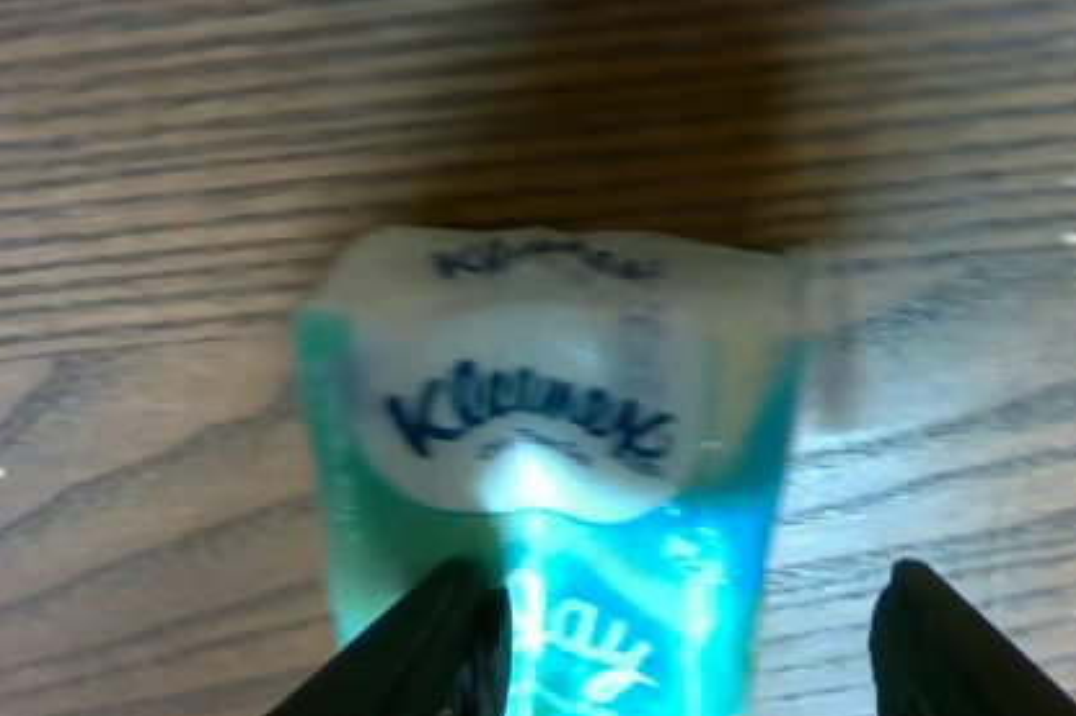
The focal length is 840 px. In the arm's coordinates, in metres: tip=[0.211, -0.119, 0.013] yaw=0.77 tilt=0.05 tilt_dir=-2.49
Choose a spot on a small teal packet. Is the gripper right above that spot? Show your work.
Small teal packet: at (552, 373)
Where the gripper would land: (653, 609)
Gap right in the picture: about -0.010 m
Gap up in the picture: about 0.031 m
Picture right, in the arm's axes = (cos(yaw), sin(yaw)) = (cos(0.77), sin(0.77)) = (0.718, 0.696)
Picture up, in the arm's axes = (-sin(yaw), cos(yaw)) = (-0.696, 0.718)
Move = gap right * picture right + gap up * picture up = -0.010 * (0.718, 0.696) + 0.031 * (-0.696, 0.718) = (-0.029, 0.015) m
Target = tip + move = (0.211, -0.119) + (-0.029, 0.015) = (0.182, -0.104) m
Length of the move = sqrt((-0.029)^2 + 0.015^2) = 0.033 m
Lined up (within 0.02 m)? 0.033 >= 0.02, so no
